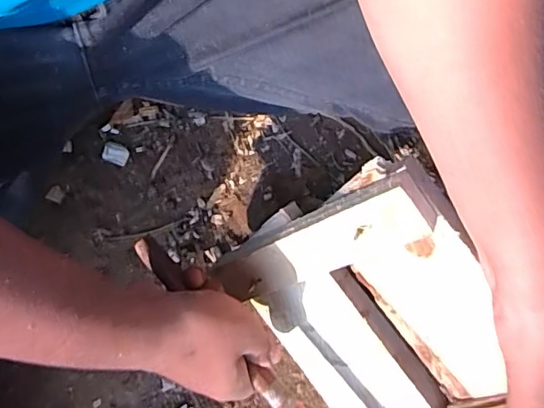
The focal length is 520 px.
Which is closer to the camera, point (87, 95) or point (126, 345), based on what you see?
point (126, 345)

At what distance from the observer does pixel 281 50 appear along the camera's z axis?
35.0 centimetres

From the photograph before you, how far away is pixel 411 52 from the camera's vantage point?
253mm

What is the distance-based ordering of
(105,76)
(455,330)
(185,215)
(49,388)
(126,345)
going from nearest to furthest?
(126,345) < (105,76) < (455,330) < (49,388) < (185,215)

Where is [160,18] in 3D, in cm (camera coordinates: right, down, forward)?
(-7.3, -12.1, 32.1)

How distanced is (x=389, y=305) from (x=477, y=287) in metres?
0.069

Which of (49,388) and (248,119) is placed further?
(248,119)

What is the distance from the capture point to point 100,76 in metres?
0.337

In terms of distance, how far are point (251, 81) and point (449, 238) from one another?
0.172 metres

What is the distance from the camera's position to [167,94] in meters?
0.382

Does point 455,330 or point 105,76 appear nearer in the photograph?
point 105,76

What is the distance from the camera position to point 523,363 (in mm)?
337

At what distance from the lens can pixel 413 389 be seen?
43.5 centimetres

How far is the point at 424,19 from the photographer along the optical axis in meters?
0.237

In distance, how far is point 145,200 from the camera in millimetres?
487

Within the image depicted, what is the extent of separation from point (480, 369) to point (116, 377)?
285 mm

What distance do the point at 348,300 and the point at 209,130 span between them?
0.207 m

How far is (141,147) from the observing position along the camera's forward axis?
19.37 inches

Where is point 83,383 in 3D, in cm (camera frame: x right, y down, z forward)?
(-15.5, 14.1, 45.3)

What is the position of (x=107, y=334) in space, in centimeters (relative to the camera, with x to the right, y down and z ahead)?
(-9.0, 6.8, 29.6)

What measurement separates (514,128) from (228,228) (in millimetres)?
297

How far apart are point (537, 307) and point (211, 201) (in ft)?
0.949

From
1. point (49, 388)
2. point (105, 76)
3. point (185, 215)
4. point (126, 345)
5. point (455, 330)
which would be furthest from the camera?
point (185, 215)
